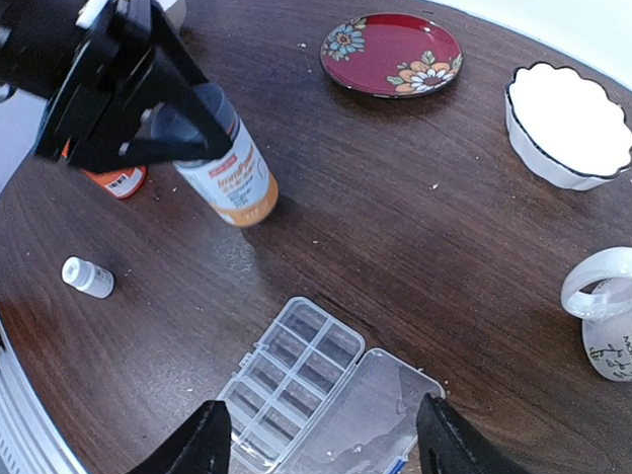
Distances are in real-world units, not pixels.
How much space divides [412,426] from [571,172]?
0.23 m

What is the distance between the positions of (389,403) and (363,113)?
26.3 cm

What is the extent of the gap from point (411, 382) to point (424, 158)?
19.0cm

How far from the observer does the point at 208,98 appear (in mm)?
181

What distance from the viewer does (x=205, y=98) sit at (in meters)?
0.18

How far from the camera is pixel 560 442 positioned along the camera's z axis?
18.3 cm

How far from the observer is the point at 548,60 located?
320 mm

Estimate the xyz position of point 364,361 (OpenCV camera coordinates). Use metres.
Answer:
(0.035, 0.090, 0.237)

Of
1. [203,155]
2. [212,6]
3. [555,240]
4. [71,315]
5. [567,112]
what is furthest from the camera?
[212,6]

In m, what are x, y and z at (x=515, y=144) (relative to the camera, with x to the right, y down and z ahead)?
(0.183, -0.085, 0.272)

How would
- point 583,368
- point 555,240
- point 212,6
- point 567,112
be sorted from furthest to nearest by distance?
point 212,6 → point 567,112 → point 555,240 → point 583,368

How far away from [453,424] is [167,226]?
0.30 metres

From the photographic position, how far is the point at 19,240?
357 mm

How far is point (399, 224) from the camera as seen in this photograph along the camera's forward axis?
0.28 m

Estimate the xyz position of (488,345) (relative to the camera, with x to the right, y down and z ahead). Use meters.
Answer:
(0.128, 0.081, 0.225)

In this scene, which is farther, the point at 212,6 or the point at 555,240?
the point at 212,6

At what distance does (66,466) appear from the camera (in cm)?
23.2

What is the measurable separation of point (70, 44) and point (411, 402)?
0.948ft

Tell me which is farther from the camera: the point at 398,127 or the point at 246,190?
the point at 398,127

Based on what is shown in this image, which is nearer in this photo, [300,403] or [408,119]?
[300,403]

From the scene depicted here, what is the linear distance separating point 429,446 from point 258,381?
179mm

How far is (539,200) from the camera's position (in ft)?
0.85

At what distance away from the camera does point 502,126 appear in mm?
294
